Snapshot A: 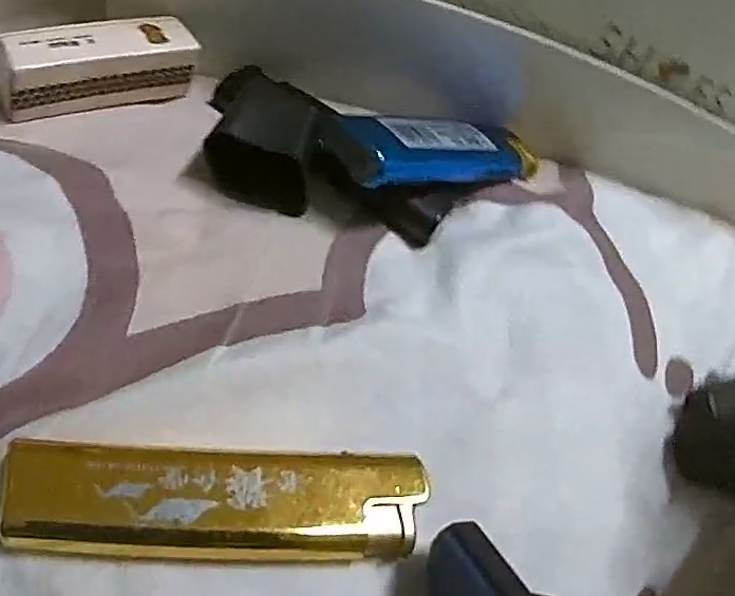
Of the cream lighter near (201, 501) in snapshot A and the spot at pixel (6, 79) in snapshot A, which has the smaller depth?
The cream lighter near (201, 501) in snapshot A
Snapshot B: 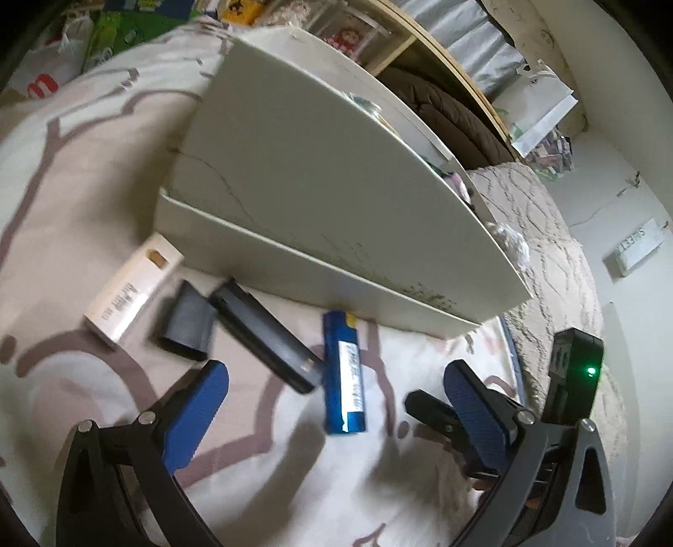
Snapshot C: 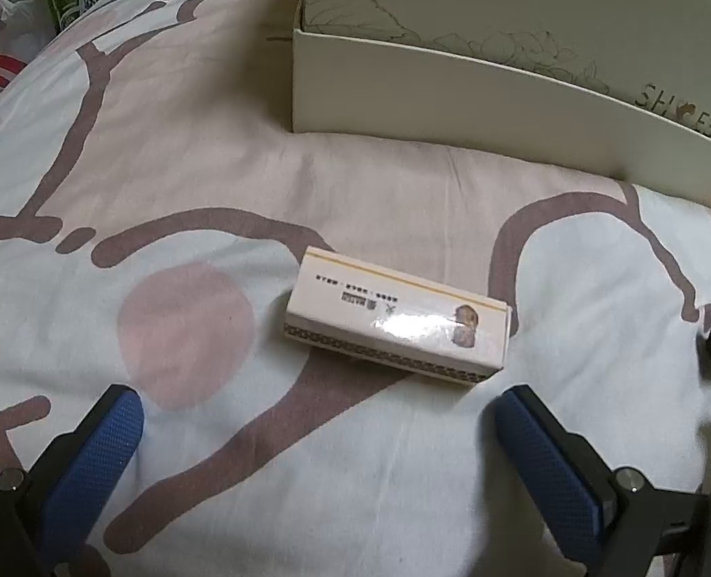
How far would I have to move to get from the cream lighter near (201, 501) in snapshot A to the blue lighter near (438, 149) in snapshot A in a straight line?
11.2 centimetres
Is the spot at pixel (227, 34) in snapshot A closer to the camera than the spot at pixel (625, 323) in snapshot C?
No
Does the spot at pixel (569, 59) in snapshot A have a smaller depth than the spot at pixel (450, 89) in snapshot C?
No
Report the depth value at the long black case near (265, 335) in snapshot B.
13.2 centimetres
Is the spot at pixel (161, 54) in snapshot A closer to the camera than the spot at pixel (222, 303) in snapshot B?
No
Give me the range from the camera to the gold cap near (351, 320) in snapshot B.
17.9 centimetres
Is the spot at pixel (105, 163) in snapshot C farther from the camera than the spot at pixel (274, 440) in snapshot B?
Yes
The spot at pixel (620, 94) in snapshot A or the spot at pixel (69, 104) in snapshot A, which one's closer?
The spot at pixel (69, 104) in snapshot A
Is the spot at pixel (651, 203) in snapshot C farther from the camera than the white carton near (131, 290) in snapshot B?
Yes
